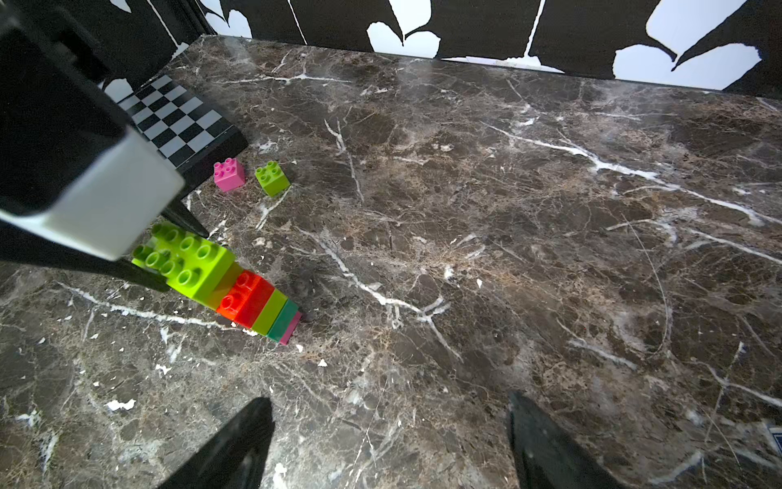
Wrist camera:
(1) If the arm drove the camera straight at either of the long lime brick near <190, 262> or the pink brick near <229, 172> at the same speed, which would leave more time to stop before impact?
Solution: the pink brick
(2) If you set aside whichever of the pink brick near <229, 172> and the long lime brick near <190, 262> is farther from the camera, is the long lime brick near <190, 262> what remains?
Solution: yes
(3) After a quarter turn to the right, which edge would the long lime brick near <190, 262> be closer to, the top or bottom?
Solution: top
